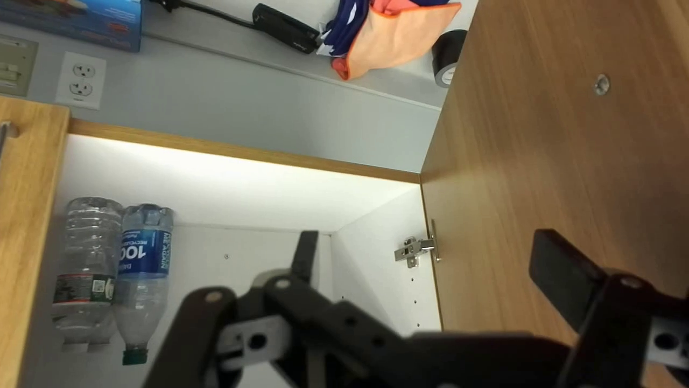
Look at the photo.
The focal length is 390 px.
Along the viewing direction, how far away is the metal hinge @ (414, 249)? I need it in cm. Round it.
56cm
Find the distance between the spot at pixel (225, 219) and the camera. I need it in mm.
681mm
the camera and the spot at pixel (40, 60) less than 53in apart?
yes
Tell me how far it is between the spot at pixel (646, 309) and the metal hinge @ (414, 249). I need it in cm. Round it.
46cm
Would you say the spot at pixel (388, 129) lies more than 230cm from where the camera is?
no
